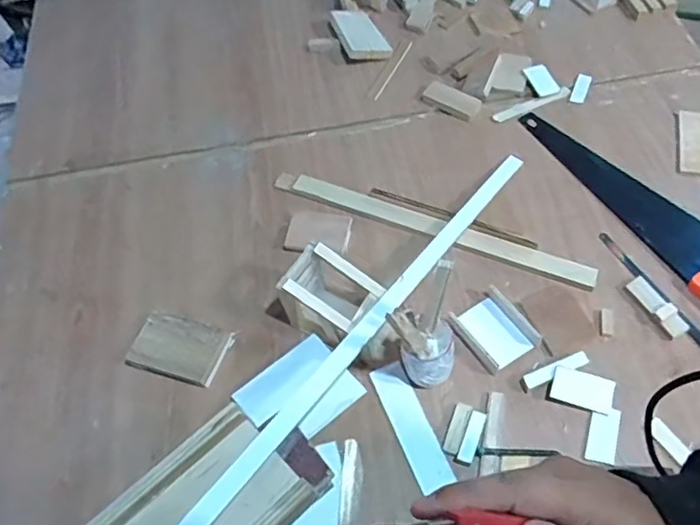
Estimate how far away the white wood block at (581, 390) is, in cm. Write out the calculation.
Endpoints: (550, 381), (613, 399)
Actual size: about 8.2 cm
Size in pixels = sqrt((613 - 550)^2 + (399 - 381)^2) = 66 px
Focal length: about 600 px
Depth = focal length * actual size / size in pixels = 600 * 8.2 / 66 = 74.5 cm
